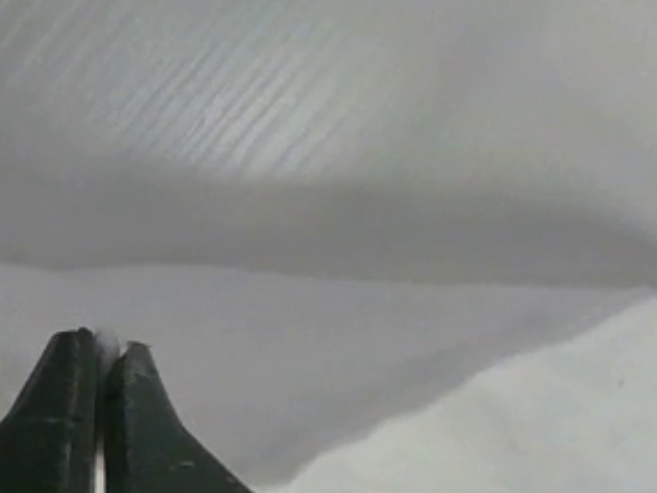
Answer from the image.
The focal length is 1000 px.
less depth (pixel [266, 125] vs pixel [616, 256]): Pixel [266, 125].
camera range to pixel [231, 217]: 20.9 centimeters.
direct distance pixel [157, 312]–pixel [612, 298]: 11.1 centimeters.
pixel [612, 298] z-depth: 25.6 centimeters.
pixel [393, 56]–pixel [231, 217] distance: 4.6 centimeters.
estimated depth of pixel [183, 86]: 19.3 centimeters.
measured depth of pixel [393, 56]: 20.6 centimeters.
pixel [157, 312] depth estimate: 21.3 centimeters.
